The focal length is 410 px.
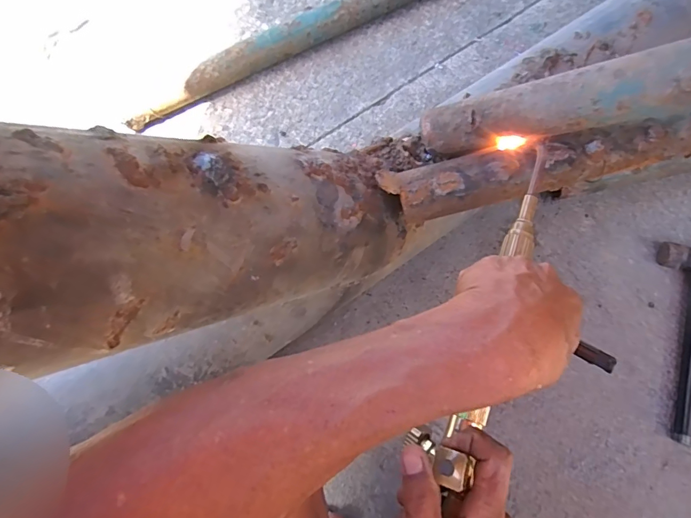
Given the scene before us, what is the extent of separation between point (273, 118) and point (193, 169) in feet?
1.621

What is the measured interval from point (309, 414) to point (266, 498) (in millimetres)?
40

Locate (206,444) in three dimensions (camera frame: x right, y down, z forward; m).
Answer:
(-0.062, 0.084, 0.207)

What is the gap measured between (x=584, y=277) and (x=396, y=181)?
36.6cm

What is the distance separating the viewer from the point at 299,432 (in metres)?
0.208

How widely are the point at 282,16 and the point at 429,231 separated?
59.3cm

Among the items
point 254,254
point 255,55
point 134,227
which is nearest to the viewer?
point 134,227

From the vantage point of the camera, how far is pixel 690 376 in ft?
1.720

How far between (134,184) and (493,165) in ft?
1.075

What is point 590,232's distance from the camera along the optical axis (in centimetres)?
61.6

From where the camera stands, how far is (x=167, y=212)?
283 mm

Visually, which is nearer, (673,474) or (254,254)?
(254,254)

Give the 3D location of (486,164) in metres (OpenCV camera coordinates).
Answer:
(0.152, -0.102, 0.420)

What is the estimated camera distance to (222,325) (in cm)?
49.3

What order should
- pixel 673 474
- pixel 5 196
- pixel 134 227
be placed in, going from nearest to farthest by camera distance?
pixel 5 196 → pixel 134 227 → pixel 673 474

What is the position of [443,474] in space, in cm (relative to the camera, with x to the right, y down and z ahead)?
(6.8, 14.5, 28.8)

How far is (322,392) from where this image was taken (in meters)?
0.215

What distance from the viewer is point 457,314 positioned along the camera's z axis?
0.748 ft

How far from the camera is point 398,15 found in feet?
2.604

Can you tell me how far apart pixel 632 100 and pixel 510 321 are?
0.894 feet

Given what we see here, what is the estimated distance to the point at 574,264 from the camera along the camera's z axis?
606mm

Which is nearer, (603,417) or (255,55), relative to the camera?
(603,417)
